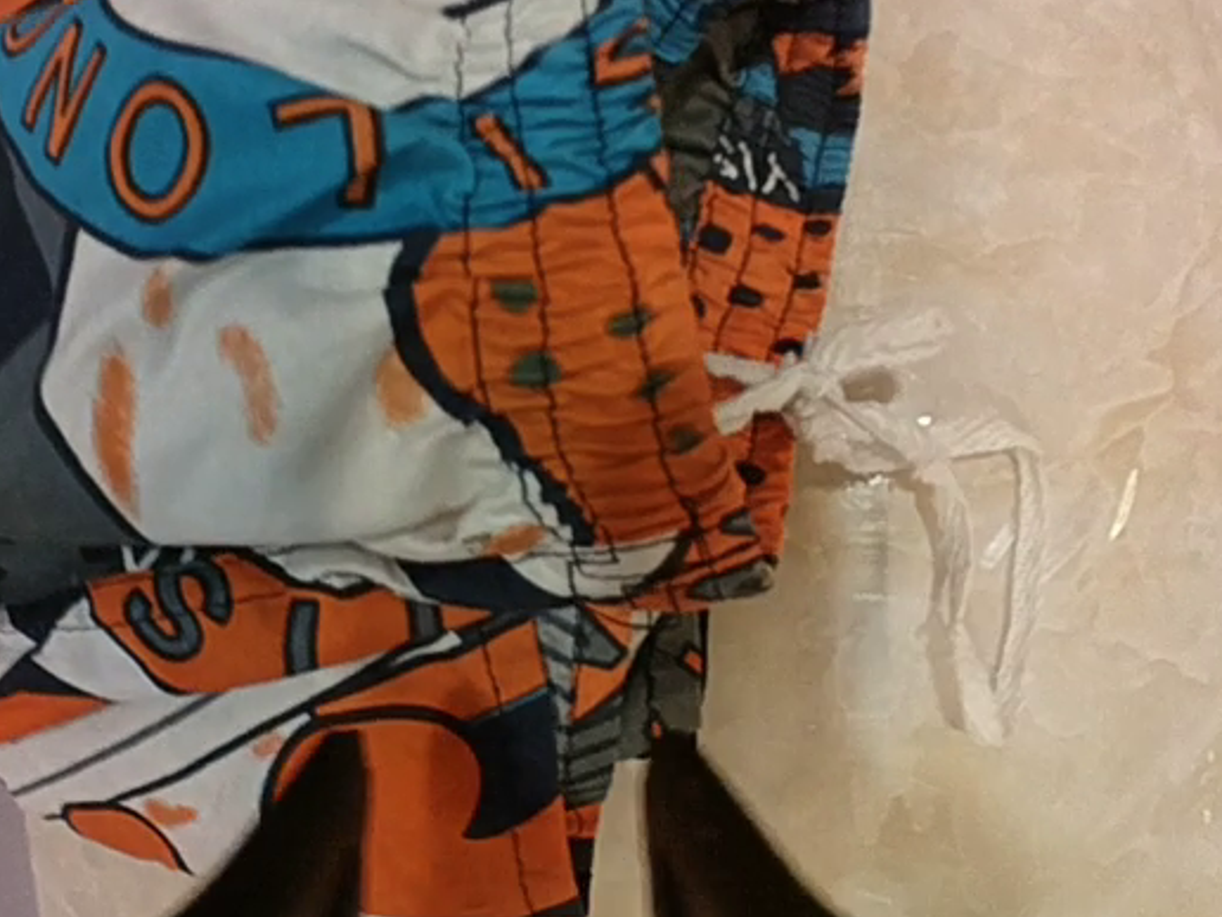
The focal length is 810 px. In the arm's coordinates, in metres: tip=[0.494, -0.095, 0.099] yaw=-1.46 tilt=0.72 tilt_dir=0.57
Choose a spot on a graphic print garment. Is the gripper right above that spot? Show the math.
Graphic print garment: pixel (306, 174)
Spot straight below the gripper: (588, 705)
Offset right in the picture ≈ -0.020 m
Offset up in the picture ≈ 0.076 m
Picture right, in the arm's axes = (cos(yaw), sin(yaw)) = (cos(-1.46), sin(-1.46)) = (0.111, -0.994)
Picture up, in the arm's axes = (-sin(yaw), cos(yaw)) = (0.994, 0.111)
Move = offset right · picture right + offset up · picture up = -0.020 · (0.111, -0.994) + 0.076 · (0.994, 0.111) = (0.073, 0.028) m
New position = tip + move = (0.494, -0.095) + (0.073, 0.028) = (0.567, -0.067) m
Distance to move = √(0.073² + 0.028²) = 0.078 m
Lined up (within 0.02 m)? 0.078 ≥ 0.02, so no
